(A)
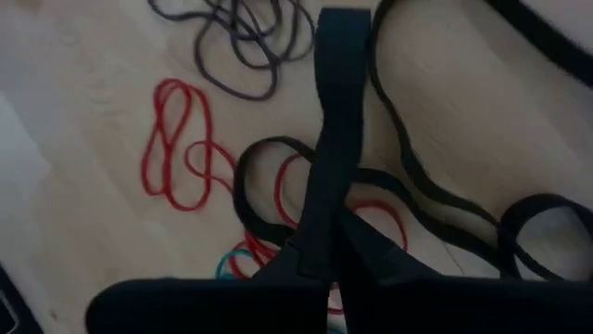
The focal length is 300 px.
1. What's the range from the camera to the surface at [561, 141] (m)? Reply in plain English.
Depth: 0.119 m.
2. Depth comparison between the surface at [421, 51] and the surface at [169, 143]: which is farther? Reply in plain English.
The surface at [169, 143], I'd say.
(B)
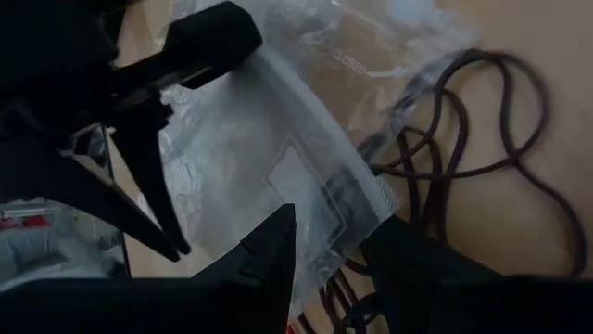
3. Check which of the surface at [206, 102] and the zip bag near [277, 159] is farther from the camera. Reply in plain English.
Probably the surface at [206, 102].
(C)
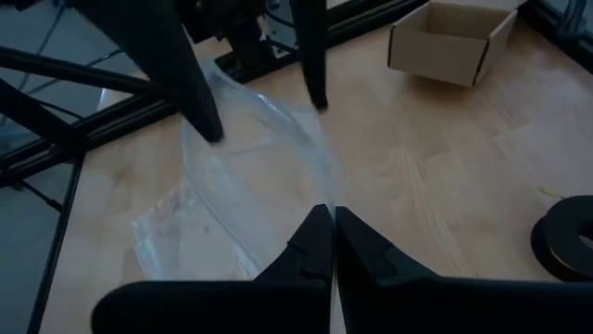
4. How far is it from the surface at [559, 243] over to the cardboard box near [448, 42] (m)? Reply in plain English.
Estimated: 0.212 m.
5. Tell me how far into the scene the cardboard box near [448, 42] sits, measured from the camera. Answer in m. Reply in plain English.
The camera is 0.312 m from the cardboard box near [448, 42].
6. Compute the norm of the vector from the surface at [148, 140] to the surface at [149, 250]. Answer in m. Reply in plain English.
0.202 m
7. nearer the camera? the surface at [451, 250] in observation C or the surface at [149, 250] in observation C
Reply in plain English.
The surface at [451, 250] in observation C sits closer.
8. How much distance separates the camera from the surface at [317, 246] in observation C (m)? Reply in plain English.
Around 0.073 m.
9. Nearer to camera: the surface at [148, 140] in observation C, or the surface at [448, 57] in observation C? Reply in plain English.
The surface at [448, 57] in observation C sits closer.
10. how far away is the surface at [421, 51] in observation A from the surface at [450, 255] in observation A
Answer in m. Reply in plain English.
Approximately 0.092 m.
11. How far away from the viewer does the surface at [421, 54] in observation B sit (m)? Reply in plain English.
That's 0.108 m.
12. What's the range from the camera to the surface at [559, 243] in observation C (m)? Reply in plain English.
The surface at [559, 243] in observation C sits about 0.230 m away.
